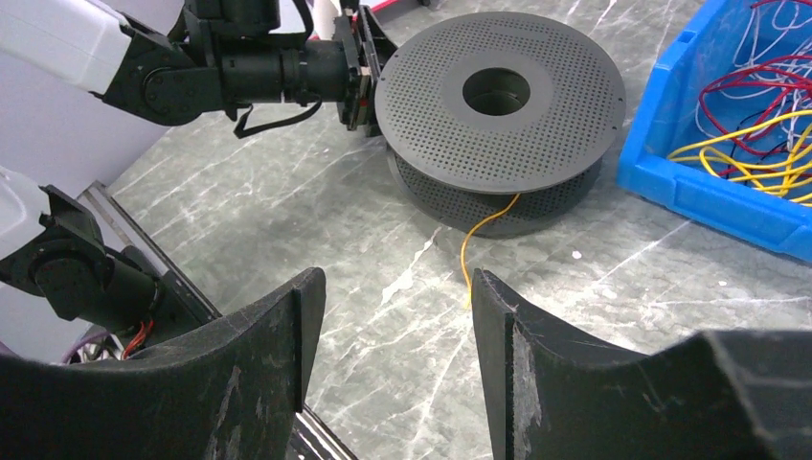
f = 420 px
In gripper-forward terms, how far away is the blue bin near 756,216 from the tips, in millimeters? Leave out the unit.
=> 92
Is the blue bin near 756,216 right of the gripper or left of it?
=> right
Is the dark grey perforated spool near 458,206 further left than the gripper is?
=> no
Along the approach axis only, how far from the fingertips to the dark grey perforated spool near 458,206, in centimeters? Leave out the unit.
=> 17.0
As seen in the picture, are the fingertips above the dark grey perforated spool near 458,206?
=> no
